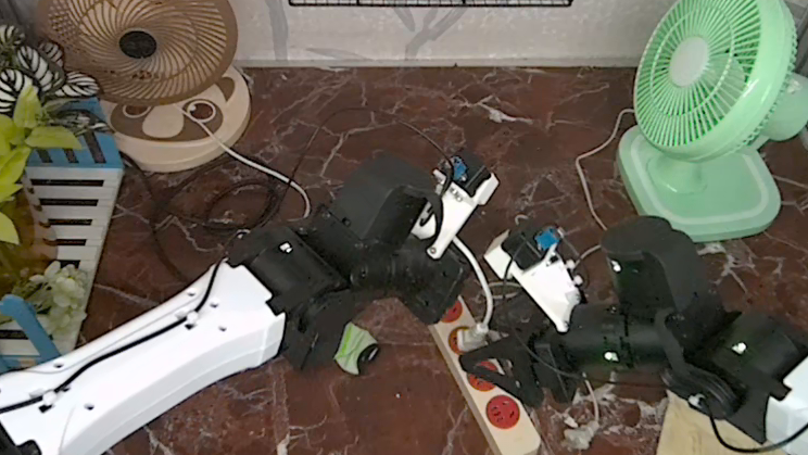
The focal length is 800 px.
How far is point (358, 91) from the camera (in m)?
1.206
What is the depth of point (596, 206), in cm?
107.0
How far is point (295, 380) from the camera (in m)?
0.917
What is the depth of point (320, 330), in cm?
58.1
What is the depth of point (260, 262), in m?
0.567
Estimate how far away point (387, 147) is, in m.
1.144
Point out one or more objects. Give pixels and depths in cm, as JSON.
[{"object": "beige desk fan", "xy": [146, 23], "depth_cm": 93.8}]
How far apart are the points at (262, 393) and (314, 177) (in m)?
0.309
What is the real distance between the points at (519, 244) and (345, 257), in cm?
15.2
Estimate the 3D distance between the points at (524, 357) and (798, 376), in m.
0.204
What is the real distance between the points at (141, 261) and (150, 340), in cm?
54.3
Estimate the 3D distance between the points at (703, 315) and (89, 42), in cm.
72.3
